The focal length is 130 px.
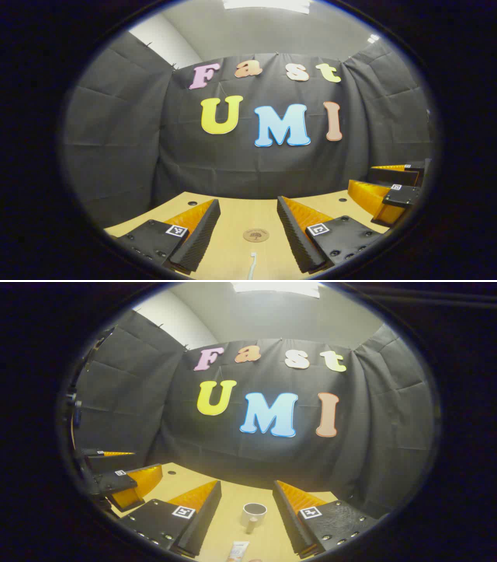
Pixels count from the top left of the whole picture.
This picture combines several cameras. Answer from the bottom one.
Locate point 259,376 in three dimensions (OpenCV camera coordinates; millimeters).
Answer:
(73, -409, 854)

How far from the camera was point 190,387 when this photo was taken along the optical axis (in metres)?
0.972

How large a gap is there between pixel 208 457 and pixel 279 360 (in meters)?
0.985

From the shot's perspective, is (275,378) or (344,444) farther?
(275,378)

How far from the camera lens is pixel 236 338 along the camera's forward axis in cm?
192.5

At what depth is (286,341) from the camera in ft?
2.979

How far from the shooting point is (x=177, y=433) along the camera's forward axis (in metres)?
0.904

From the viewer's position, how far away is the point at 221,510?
374mm

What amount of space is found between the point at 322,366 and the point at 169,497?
1.333 metres

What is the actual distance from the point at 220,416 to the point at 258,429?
283mm

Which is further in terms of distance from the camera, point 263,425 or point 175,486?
point 263,425

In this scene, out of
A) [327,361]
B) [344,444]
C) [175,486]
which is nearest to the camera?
[175,486]

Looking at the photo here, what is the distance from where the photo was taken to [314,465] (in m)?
0.645

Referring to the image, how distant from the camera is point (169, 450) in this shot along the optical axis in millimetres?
882

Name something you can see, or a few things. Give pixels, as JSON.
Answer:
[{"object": "toothpaste tube", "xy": [237, 550]}, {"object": "pale cup", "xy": [253, 514]}]

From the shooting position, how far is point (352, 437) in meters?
0.607

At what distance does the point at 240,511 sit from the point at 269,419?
0.597m

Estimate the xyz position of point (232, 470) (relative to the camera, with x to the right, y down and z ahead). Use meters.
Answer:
(-0.108, 0.323, 0.748)
